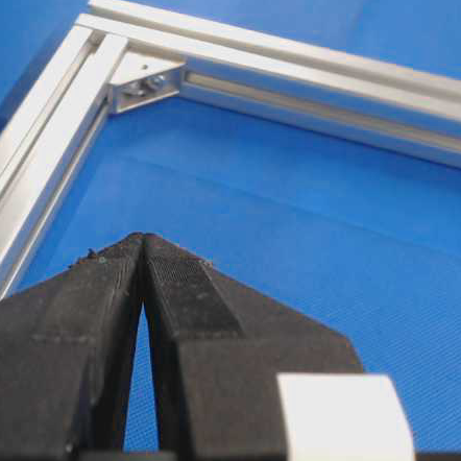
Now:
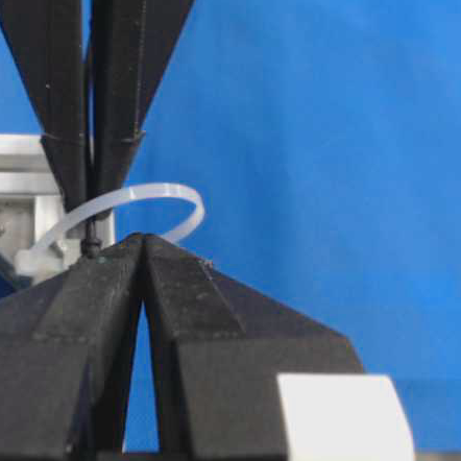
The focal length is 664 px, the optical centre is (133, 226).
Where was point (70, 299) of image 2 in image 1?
on the gripper
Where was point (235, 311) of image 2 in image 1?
on the gripper
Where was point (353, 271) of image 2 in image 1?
out of view
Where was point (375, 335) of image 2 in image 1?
out of view
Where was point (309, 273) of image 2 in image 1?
out of view
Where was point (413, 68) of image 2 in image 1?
out of view
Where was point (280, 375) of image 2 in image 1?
on the gripper
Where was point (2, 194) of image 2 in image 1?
out of view
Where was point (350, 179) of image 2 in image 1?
out of view
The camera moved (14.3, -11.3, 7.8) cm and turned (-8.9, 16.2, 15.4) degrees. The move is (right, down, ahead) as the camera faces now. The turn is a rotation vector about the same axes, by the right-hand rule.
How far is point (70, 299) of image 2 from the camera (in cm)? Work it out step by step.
Same point in image 1: it moves with the camera, so can't triangulate
Estimated depth ≈ 9.5 cm
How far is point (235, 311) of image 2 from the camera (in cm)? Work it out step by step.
Same point in image 1: it moves with the camera, so can't triangulate
Estimated depth ≈ 8.8 cm
